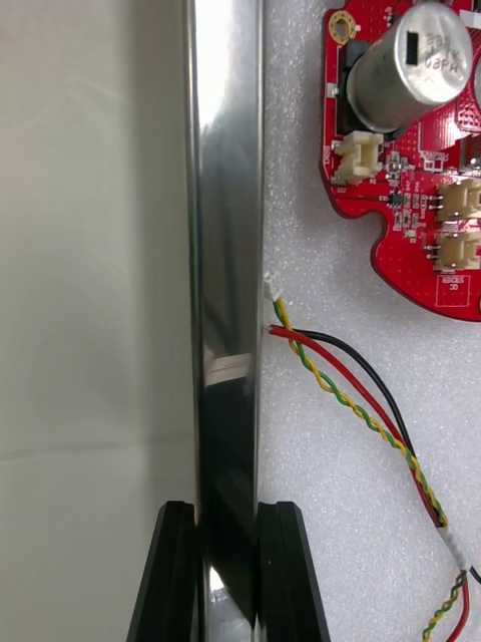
[request] The spot at pixel <308, 287> — depth?
[reply] about 0.150 metres
[request] So how far away from us is the spot at pixel <347, 313> in this picture?
[reply] about 0.156 metres
[request] How far is the spot at pixel <347, 313> from the spot at pixel <308, 287>?
[reply] about 0.020 metres
[request] Looking at this photo, what's the depth of the spot at pixel <431, 432>?
[reply] about 0.176 metres
[request] Which one is farther, camera-wise: the spot at pixel <340, 324> or the spot at pixel <458, 487>?
[reply] the spot at pixel <458, 487>
[request] what is distance between the spot at pixel <340, 324> and the spot at pixel <431, 432>
[reply] about 0.070 metres
